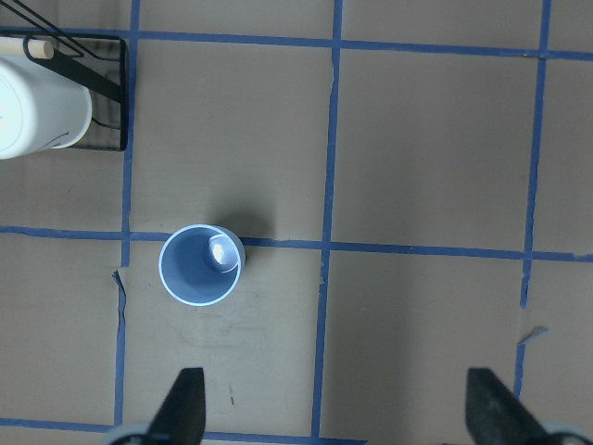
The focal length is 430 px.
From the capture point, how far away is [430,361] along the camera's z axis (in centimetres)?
51.8

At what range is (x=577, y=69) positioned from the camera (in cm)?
50.3

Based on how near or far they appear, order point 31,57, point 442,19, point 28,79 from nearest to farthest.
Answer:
1. point 31,57
2. point 28,79
3. point 442,19

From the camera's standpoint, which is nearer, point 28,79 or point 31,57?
point 31,57

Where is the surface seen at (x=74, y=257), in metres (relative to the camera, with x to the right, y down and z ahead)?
(-0.274, 0.043, 0.519)

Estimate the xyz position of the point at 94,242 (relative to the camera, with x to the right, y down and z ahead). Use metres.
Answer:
(-0.249, 0.025, 0.518)

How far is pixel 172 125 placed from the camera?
0.512 metres

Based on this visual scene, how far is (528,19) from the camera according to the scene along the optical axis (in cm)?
50.2

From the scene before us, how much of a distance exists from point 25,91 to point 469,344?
0.528 meters

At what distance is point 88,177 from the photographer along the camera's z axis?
51.5cm

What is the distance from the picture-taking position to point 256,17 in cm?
50.6

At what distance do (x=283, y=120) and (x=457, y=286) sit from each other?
0.286 m

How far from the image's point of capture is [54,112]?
0.391m

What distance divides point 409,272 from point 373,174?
0.407 feet

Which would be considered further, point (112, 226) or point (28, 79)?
point (112, 226)

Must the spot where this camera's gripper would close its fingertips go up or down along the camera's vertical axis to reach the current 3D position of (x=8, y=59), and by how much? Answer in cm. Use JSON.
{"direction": "up", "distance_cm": 19.1}

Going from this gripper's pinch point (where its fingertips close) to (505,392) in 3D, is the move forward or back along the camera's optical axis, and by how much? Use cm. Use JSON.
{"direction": "back", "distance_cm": 3.5}

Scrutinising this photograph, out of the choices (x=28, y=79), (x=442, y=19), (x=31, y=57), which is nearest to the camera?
(x=31, y=57)

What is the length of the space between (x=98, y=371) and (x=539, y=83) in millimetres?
632

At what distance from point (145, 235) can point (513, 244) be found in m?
0.441

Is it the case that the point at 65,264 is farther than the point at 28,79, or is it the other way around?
the point at 65,264

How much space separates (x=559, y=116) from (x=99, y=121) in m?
0.543

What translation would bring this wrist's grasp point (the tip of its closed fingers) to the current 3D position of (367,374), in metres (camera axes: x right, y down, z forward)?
(0.069, 0.126, 0.359)

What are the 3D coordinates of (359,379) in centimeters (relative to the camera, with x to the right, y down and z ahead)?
(7.2, 19.1, 52.0)

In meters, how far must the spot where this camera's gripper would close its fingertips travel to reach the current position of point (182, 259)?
0.342

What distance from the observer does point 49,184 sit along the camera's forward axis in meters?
0.516

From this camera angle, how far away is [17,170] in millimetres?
516
